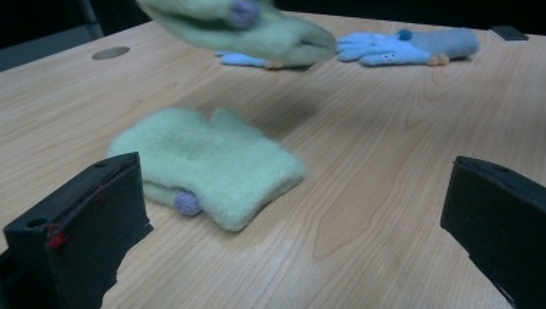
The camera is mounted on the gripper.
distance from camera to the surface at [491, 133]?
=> It's 8.4 in away.
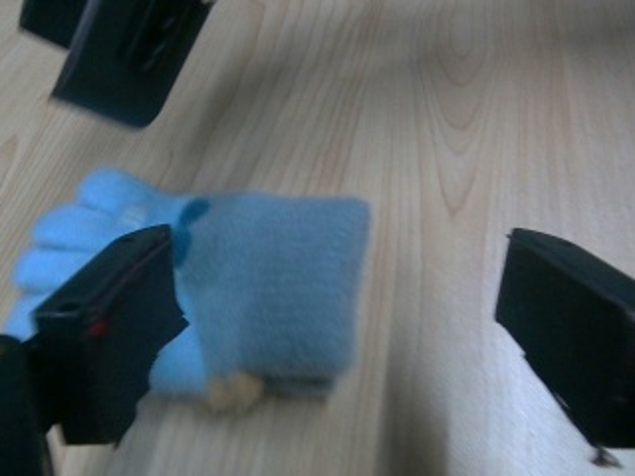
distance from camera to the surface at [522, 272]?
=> It's 3.5 in away.
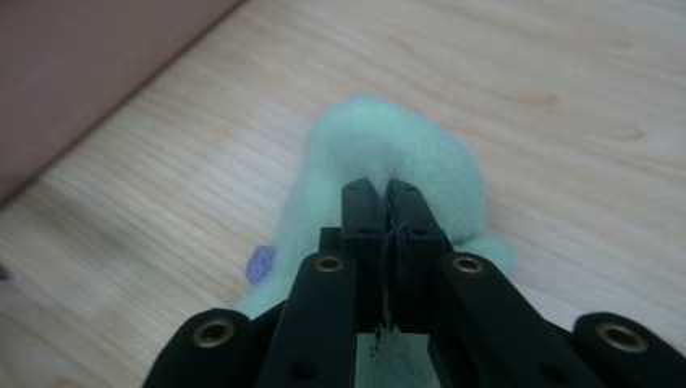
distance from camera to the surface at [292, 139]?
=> It's 6.9 in away.
